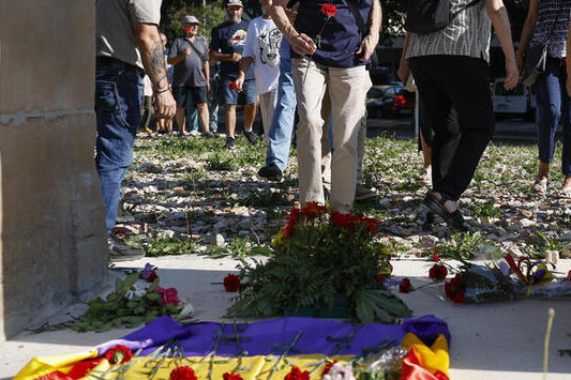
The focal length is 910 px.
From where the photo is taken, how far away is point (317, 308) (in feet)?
14.1

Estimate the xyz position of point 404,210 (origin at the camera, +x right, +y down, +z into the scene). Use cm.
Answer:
(100, 17, 763)

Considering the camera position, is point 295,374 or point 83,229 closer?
point 295,374

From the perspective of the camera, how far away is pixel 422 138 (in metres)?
9.22

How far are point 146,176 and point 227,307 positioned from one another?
20.7 feet

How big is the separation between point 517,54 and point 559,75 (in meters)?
0.51

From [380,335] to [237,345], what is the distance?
0.59 m

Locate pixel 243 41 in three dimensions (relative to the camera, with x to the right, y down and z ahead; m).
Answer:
(-0.68, -2.44, 14.92)

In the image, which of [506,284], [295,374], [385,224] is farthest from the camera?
[385,224]

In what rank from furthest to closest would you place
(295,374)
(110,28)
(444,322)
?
(110,28)
(444,322)
(295,374)

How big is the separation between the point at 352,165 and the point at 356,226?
5.61 feet

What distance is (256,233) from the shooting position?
6695mm

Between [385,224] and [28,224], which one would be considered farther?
[385,224]

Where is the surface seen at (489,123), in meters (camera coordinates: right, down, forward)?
(1.40, -0.46, 6.19)

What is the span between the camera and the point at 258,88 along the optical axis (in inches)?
423

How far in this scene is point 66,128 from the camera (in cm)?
468

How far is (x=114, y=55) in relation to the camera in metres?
5.63

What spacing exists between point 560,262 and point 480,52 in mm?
1608

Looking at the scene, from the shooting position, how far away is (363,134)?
7.06 m

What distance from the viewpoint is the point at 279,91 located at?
29.3 feet

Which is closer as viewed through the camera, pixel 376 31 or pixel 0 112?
pixel 0 112

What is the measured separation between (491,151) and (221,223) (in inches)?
298

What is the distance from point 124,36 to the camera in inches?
222
